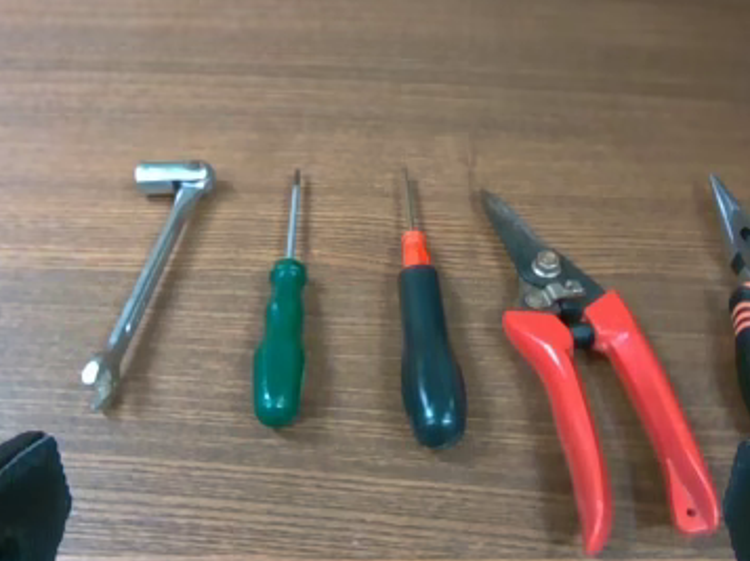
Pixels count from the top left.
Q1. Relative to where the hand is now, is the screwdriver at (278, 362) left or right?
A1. Going by the photo, left.

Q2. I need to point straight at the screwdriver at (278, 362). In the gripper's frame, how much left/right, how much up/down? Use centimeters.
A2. Move the gripper 4.3 centimeters left and 7.7 centimeters down.

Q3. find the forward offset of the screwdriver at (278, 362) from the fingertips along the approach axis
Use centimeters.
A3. 13.0 centimeters forward.

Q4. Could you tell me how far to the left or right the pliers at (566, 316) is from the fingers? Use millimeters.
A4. Best guess: 68 millimeters right.

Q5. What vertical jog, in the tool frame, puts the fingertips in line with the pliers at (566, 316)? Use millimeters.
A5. The up/down offset of the pliers at (566, 316) from the tool axis, in the gripper frame, is 78 millimeters down.

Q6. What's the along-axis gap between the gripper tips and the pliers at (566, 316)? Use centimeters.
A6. The pliers at (566, 316) is 16.3 centimeters ahead.

